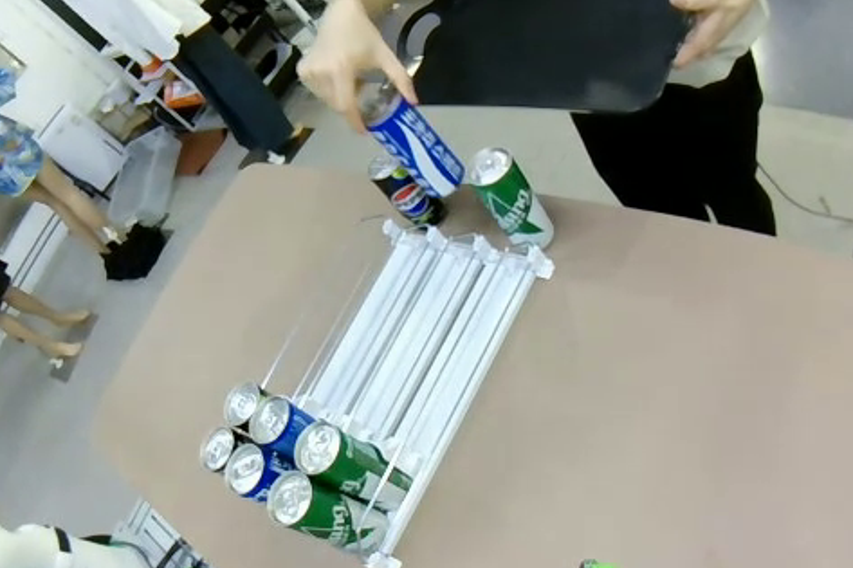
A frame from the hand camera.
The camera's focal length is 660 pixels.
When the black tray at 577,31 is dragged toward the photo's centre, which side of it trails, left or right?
Right.

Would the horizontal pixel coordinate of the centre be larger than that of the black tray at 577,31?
No.

